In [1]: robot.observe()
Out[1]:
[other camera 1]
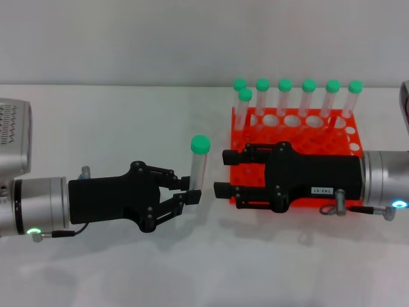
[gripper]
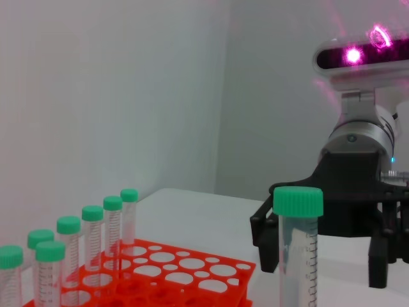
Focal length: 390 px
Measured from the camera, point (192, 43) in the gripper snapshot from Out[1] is 927 millimetres away.
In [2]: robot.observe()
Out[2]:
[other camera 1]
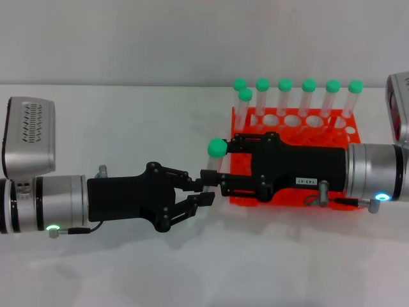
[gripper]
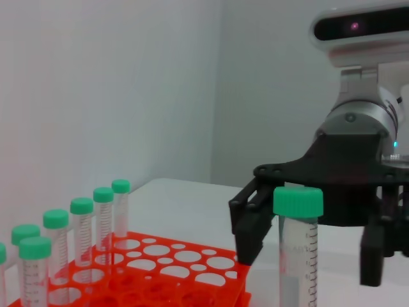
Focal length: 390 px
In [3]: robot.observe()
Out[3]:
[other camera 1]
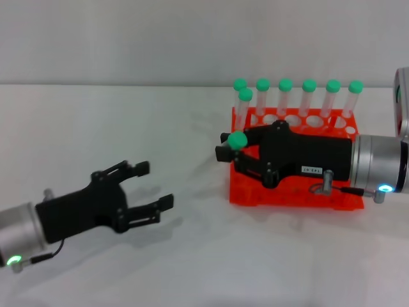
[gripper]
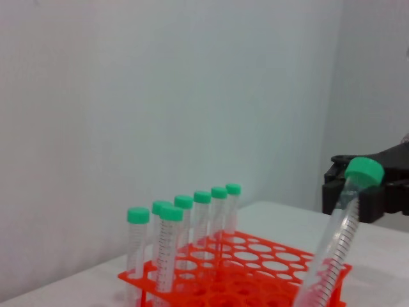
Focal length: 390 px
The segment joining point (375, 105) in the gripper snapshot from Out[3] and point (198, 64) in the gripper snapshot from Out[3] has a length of 742 millimetres.
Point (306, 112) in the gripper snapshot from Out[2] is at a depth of 1142 millimetres.
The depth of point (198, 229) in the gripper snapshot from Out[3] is 448 millimetres.
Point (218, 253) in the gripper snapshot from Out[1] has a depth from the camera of 561 millimetres.
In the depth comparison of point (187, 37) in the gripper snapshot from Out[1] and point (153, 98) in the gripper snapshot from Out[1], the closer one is point (153, 98) in the gripper snapshot from Out[1].
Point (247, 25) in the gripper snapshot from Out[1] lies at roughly 1169 millimetres from the camera.
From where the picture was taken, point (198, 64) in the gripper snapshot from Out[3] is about 618 millimetres away.
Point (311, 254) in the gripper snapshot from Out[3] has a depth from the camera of 461 millimetres.
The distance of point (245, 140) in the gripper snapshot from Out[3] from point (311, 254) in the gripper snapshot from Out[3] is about 367 millimetres.
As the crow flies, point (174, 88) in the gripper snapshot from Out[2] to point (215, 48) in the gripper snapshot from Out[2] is 318 millimetres.
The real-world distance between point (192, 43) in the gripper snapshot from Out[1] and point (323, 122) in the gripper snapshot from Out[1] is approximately 471 millimetres.
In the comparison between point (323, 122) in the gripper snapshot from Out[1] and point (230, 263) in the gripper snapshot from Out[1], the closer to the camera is point (230, 263) in the gripper snapshot from Out[1].
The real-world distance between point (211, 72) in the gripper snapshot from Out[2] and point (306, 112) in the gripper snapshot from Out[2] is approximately 299 millimetres.
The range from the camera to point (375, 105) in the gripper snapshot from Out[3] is 1152 millimetres.
